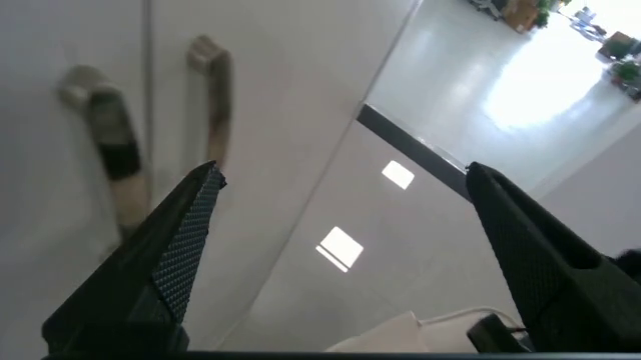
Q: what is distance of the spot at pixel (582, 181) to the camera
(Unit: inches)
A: ~47.1 in.
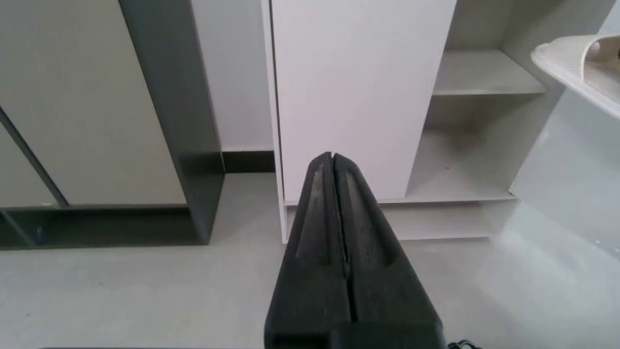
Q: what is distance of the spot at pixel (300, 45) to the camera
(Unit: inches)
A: ~20.5 in.
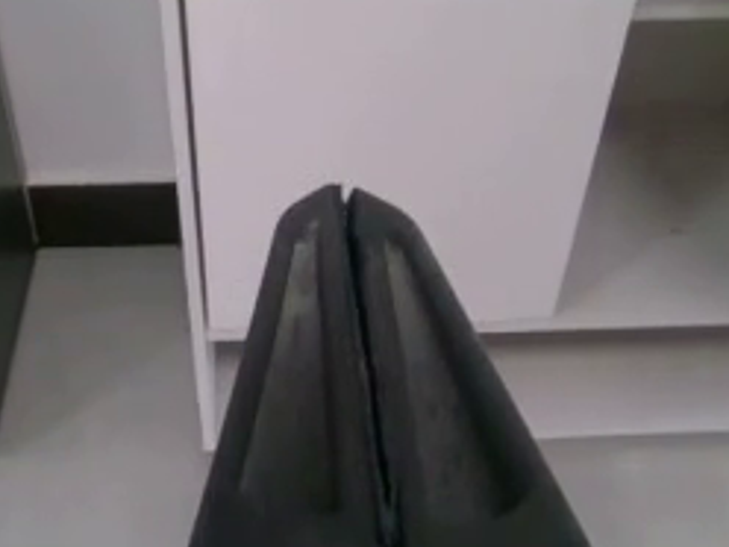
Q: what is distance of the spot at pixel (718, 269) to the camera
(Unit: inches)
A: ~31.7 in.
